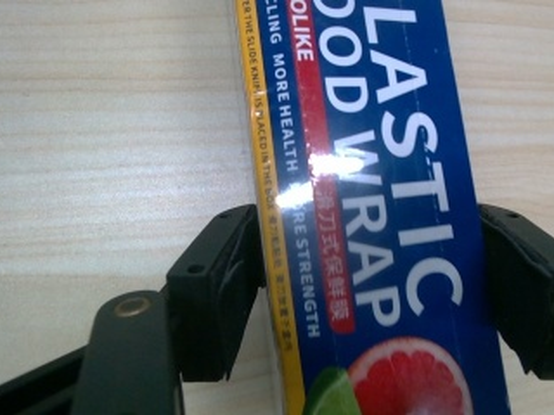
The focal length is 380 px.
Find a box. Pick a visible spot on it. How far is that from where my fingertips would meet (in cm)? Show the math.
Where the fingertips would meet: pixel (361, 232), depth ≈ 11.4 cm
Box: pixel (386, 334), depth ≈ 7.3 cm
Ahead = object depth - fingertip depth = 7.3 - 11.4 = -4.1 cm
Right of the fingertips ≈ 0.2 cm
Down from the fingertips ≈ 1.7 cm
Total distance = √(ahead² + right² + down²) = √((-4.1)² + 0.2² + 1.7²) = 4.4 cm
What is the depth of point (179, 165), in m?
0.126
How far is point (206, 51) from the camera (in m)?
0.132
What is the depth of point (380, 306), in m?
0.074
